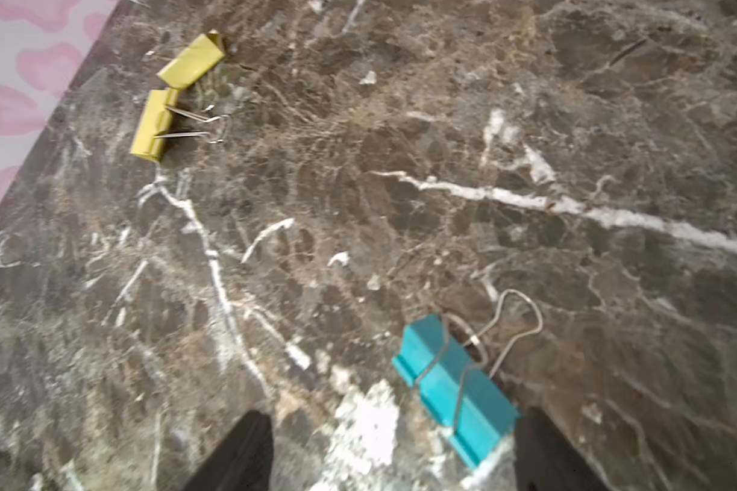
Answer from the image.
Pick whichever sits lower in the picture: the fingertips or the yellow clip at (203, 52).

In the picture, the fingertips appear lower than the yellow clip at (203, 52).

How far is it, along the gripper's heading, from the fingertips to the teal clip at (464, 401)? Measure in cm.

Around 4.6 centimeters forward.

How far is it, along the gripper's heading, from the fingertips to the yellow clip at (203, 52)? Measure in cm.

Around 26.3 centimeters forward.

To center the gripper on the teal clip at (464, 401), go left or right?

right

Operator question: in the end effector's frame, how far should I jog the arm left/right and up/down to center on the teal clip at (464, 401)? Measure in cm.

Shift 3.0 centimeters to the right and 4.6 centimeters down.

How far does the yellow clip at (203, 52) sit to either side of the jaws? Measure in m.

About 0.143 meters to the left, I think.

